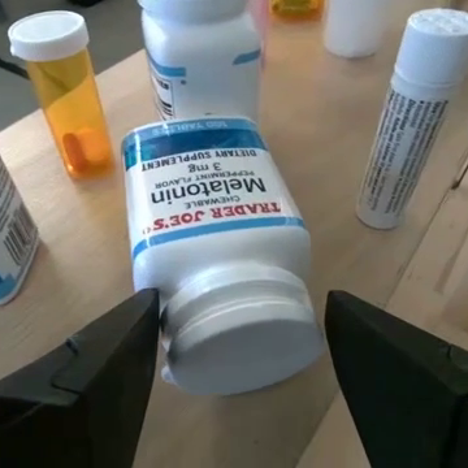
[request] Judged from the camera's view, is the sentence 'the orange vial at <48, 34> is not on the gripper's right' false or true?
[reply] true
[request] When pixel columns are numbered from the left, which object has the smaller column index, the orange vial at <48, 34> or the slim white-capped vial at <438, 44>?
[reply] the orange vial
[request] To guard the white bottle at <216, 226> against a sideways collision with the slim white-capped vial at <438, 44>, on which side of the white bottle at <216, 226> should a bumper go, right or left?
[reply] right
